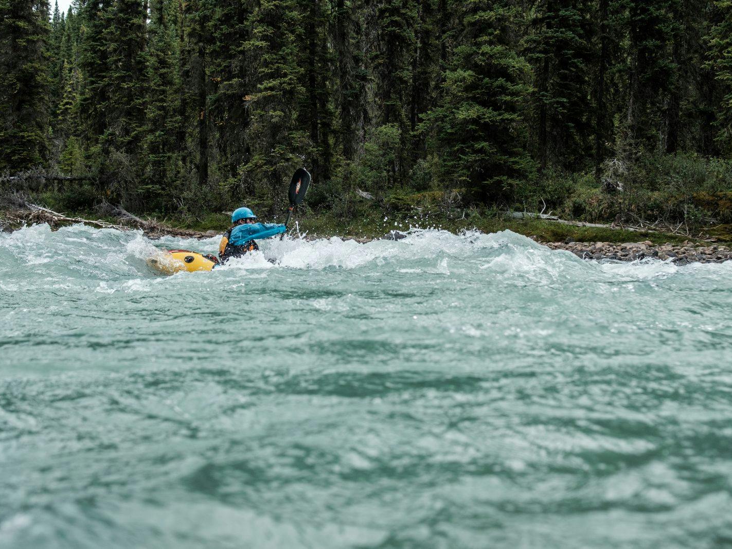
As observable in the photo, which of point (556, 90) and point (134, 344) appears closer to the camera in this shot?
point (134, 344)

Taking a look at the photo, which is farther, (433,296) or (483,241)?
(483,241)

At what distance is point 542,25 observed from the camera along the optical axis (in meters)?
20.9

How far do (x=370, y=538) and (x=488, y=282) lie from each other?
5643 millimetres

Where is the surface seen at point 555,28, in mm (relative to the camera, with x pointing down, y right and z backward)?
(-8447, 6496, -19757)

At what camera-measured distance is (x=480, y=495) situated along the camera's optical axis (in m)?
2.67

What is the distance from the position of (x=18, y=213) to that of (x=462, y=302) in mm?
20976

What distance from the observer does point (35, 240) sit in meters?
14.0

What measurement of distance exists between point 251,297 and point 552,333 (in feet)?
11.8

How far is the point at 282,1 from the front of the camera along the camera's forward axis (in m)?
20.1

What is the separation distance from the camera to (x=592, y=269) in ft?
29.7

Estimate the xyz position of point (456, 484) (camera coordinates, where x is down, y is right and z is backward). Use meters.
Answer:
(1.01, 0.43, -2.75)

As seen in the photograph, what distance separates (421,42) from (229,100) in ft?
29.8

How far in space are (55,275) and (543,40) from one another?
17.5m

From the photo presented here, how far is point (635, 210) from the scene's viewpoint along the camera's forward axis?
55.1 feet

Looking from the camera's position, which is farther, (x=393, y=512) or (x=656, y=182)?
(x=656, y=182)

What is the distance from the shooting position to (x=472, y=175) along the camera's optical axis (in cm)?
1831

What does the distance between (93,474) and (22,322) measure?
3.93 meters

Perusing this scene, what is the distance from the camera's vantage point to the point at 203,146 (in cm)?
2662

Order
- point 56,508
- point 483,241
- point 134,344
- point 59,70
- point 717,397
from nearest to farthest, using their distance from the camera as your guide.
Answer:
point 56,508
point 717,397
point 134,344
point 483,241
point 59,70

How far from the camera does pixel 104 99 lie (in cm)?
2817

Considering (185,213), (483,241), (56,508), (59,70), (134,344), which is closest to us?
(56,508)

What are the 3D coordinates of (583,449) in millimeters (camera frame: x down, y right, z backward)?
(929, 1151, -3058)
